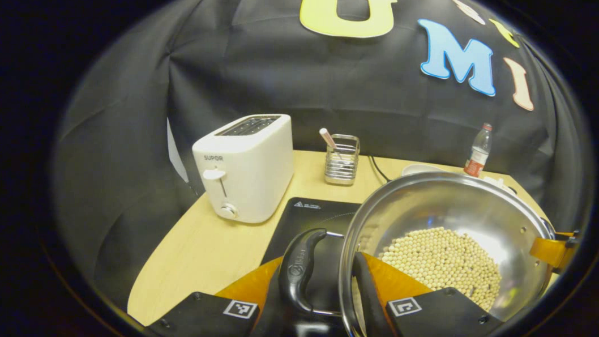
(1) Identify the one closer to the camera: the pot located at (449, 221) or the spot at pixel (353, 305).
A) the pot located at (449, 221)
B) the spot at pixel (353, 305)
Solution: B) the spot at pixel (353, 305)
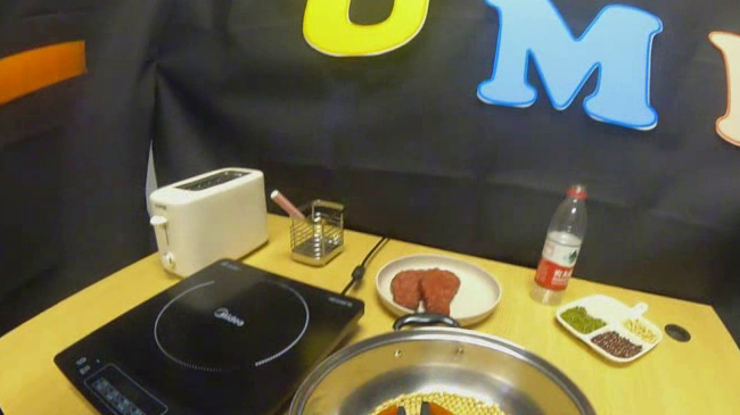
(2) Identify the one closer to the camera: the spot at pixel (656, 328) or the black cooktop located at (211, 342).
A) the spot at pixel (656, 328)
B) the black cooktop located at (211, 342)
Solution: B) the black cooktop located at (211, 342)
